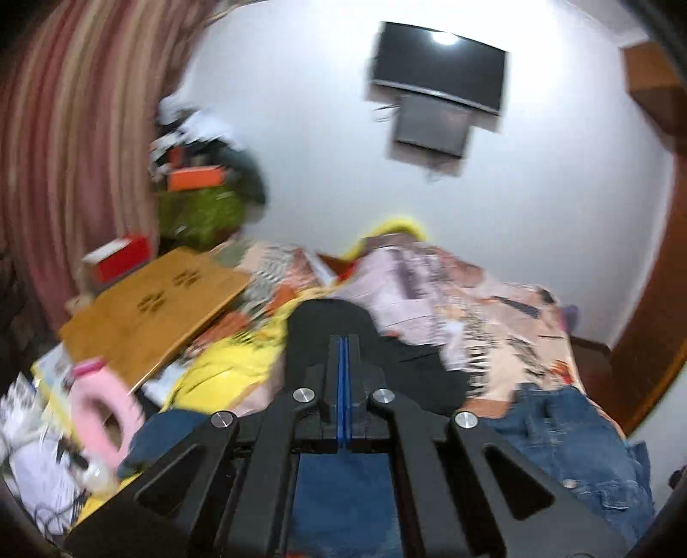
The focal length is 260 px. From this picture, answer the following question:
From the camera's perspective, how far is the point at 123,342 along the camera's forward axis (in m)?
0.41

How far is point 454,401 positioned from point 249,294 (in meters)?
0.68

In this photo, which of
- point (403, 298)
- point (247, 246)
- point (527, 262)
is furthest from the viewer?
point (527, 262)

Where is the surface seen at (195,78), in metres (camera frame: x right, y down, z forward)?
(-1.078, -1.443, 1.273)

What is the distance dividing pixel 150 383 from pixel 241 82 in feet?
5.68

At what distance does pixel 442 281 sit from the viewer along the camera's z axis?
2.273 feet

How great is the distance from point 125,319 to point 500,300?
1.00 m

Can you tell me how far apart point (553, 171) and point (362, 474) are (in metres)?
1.69

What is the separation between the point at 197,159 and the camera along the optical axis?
1.08m

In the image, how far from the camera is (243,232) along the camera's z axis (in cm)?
169.5

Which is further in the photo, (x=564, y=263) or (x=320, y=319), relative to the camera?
(x=564, y=263)

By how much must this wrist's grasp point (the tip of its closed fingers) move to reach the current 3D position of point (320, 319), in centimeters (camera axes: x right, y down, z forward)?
(-4.0, 3.6, 31.3)

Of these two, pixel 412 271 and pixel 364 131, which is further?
pixel 364 131

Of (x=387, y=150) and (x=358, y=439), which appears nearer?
(x=358, y=439)

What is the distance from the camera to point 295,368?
36.5cm

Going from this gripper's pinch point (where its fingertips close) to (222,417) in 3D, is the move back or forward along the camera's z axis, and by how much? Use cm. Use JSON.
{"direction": "back", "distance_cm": 6.5}

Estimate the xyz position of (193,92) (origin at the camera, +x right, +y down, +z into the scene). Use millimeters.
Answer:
(-1085, -1337, 1322)

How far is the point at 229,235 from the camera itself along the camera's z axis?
147.5 centimetres

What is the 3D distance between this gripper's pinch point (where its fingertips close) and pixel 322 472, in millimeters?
248

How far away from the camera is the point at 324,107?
126.0 cm

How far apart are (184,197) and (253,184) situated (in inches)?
16.24

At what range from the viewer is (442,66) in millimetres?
966

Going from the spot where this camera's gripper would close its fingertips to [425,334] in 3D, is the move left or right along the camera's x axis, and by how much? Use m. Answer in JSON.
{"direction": "right", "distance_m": 0.176}

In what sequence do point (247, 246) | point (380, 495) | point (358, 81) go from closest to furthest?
point (380, 495)
point (247, 246)
point (358, 81)

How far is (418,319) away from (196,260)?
2.133 feet

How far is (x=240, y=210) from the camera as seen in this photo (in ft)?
4.98

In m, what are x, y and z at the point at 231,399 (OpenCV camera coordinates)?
(-0.155, 0.168, 0.312)
